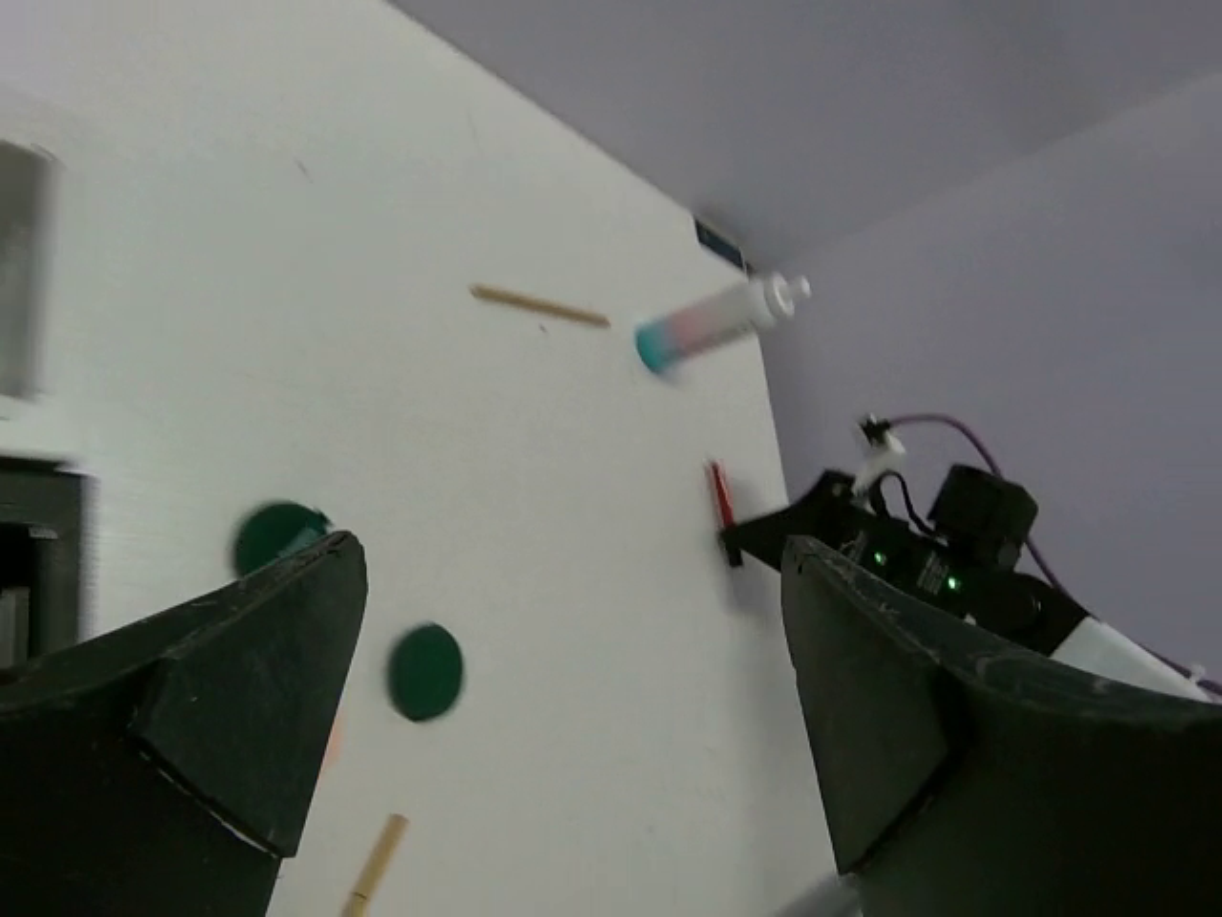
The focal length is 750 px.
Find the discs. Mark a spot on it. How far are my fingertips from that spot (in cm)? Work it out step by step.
Where the fingertips would meet: at (569, 550), depth ≈ 14.9 cm
Discs: at (424, 671), depth ≈ 41.6 cm
Forward = object depth − fingertip depth = 41.6 − 14.9 = 26.7 cm
Right of the fingertips ≈ -9.0 cm
Down from the fingertips ≈ 9.7 cm
Distance = √(forward² + right² + down²) = √(26.7² + (-9.0)² + 9.7²) = 29.8 cm
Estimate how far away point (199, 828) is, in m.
0.090
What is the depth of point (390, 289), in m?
0.468
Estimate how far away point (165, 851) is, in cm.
8.3
